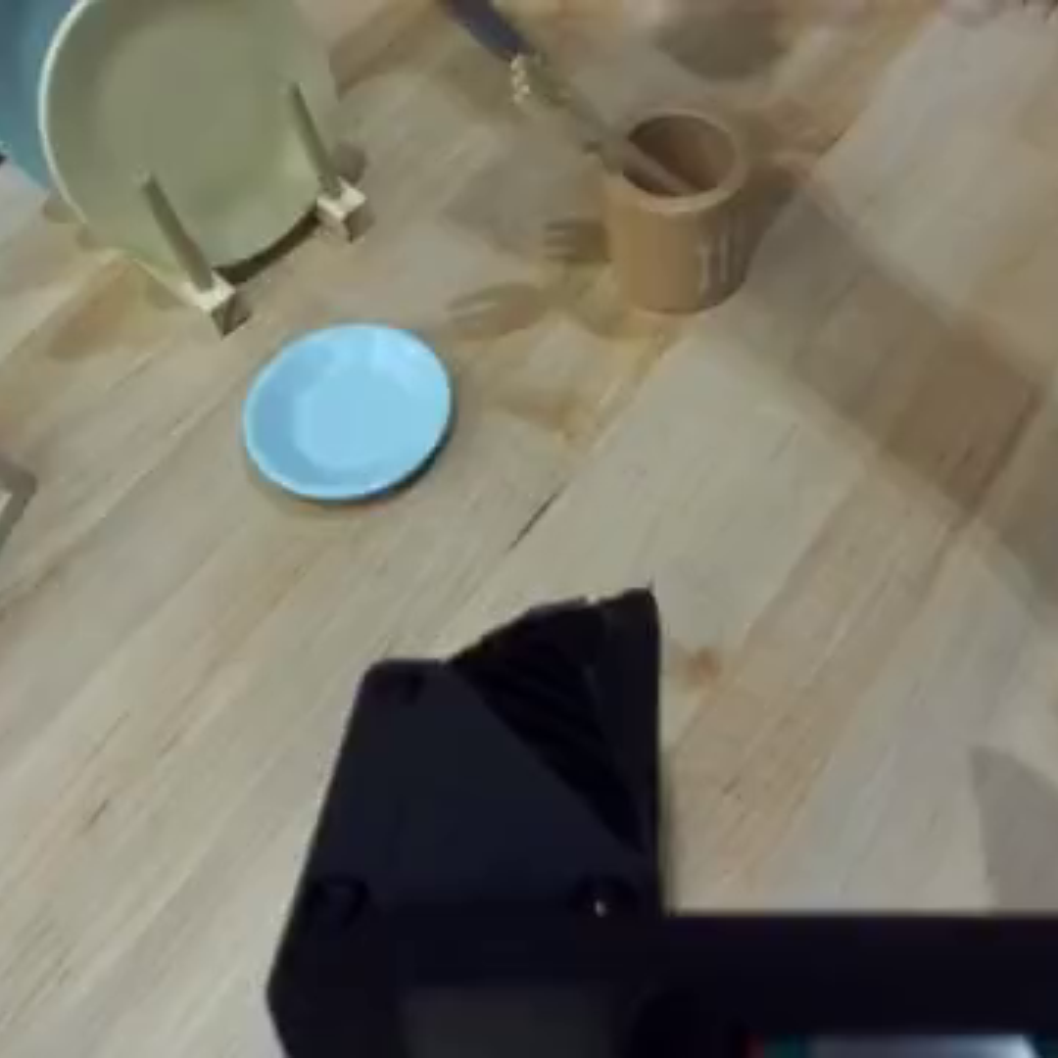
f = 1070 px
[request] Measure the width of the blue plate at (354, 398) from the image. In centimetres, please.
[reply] 7.9 centimetres.
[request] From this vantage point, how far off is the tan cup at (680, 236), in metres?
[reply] 0.409 metres.
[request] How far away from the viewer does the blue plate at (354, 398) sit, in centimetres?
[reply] 42.2 centimetres.
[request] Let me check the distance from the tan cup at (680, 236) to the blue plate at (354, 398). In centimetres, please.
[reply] 14.2 centimetres.
